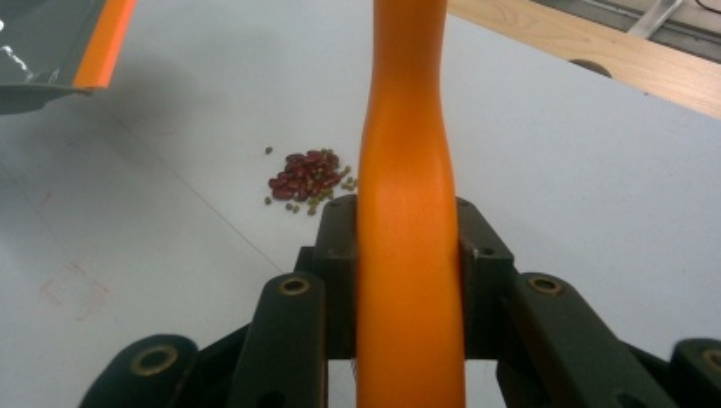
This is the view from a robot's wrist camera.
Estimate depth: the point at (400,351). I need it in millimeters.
It's roughly 73 millimeters from the lens.
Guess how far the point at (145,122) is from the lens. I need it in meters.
The point at (145,122) sits about 0.334 meters away.
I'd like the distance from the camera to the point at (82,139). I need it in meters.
The camera is 0.329 meters from the point at (82,139).
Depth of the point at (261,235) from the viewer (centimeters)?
Maybe 26.5 centimeters.
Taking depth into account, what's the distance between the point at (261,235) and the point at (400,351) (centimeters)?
The distance is about 20.7 centimeters.
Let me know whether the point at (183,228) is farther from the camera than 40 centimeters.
No.
